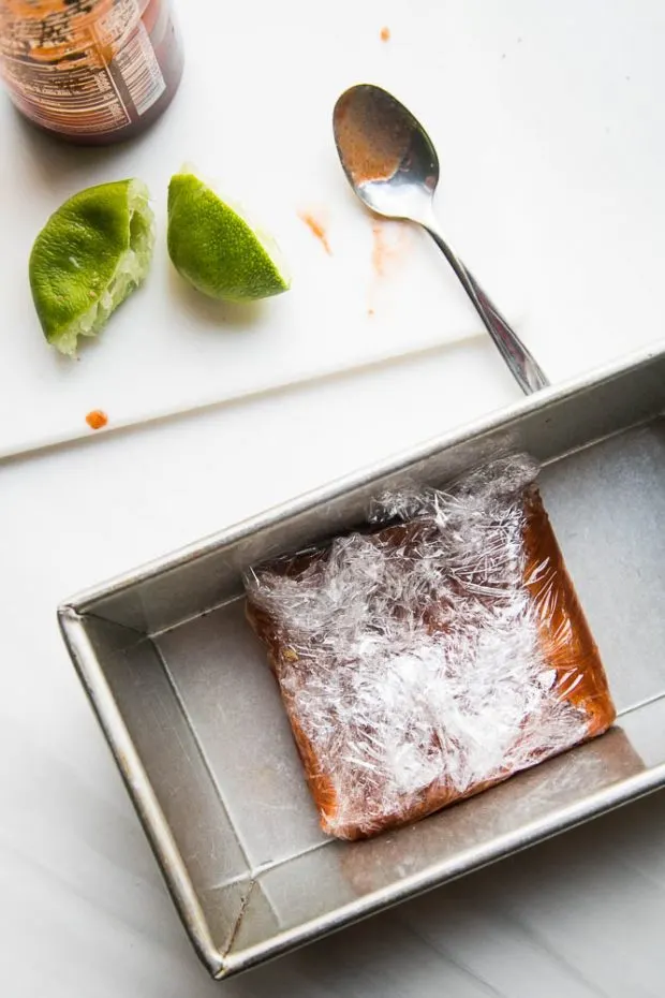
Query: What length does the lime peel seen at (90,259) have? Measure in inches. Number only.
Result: 2.5
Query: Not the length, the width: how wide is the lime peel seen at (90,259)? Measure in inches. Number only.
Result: 1.5
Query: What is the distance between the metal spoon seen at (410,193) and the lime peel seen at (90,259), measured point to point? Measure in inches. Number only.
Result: 4.6
